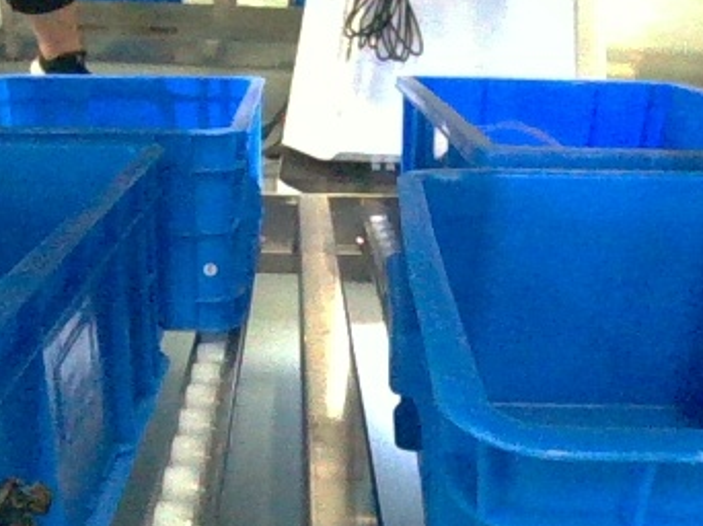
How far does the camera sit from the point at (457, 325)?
Maybe 0.285m.

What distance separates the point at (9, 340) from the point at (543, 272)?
roughly 0.343m

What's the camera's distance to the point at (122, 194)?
Its depth is about 0.425m.

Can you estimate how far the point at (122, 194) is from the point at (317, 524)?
approx 0.205m

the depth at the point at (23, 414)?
It's 0.299m away.

